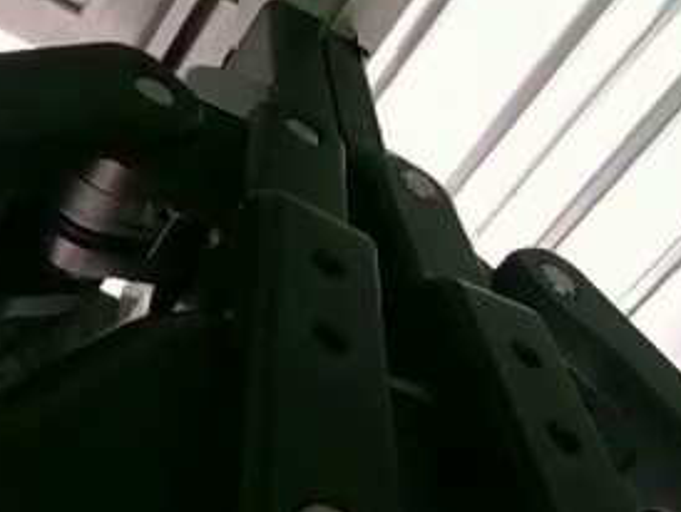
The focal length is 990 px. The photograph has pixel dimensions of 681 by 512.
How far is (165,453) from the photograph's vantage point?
0.251ft

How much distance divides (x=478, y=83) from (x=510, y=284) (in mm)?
174

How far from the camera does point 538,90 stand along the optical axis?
29.5cm

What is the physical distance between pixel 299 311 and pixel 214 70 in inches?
2.37

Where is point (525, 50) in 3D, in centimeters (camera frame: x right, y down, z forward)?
(5.3, -5.9, 28.6)

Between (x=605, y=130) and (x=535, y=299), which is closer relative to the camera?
(x=535, y=299)

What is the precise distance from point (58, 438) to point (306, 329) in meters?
0.02

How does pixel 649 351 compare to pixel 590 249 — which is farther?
pixel 590 249

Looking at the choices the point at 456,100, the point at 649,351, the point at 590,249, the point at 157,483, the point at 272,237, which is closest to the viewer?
the point at 157,483

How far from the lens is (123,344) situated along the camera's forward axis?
0.275 feet

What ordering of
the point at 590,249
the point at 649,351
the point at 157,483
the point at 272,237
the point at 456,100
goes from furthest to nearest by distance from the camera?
the point at 590,249 → the point at 456,100 → the point at 649,351 → the point at 272,237 → the point at 157,483

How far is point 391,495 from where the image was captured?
0.08 m

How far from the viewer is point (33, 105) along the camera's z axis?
100mm

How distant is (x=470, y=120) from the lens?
0.30 m

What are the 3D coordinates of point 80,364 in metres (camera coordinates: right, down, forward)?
(-0.021, 0.009, 0.080)

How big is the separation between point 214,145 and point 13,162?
0.03 meters

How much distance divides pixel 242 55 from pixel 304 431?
0.318 feet

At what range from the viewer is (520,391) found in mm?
94

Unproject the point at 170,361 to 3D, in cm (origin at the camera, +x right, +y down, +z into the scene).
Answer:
(-1.5, 0.9, 8.5)

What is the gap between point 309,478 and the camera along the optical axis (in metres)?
0.07

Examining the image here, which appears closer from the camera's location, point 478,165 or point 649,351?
point 649,351

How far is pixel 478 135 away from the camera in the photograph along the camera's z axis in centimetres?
30.3

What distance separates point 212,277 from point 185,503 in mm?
32
